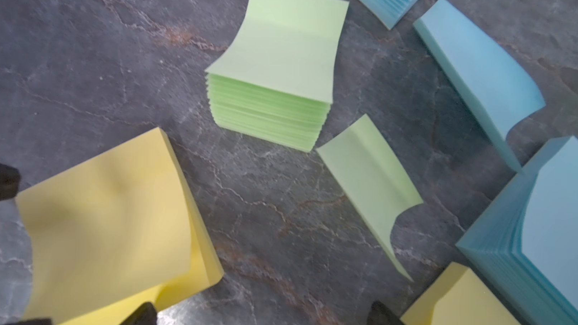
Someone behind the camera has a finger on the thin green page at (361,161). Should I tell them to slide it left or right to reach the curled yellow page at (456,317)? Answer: right
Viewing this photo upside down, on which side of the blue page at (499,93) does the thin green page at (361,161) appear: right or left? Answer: right
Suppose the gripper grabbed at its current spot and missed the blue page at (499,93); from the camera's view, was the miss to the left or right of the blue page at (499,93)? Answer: left
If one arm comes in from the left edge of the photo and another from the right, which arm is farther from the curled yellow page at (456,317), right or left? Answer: left
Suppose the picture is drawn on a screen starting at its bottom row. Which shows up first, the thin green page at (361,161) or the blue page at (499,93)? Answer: the thin green page
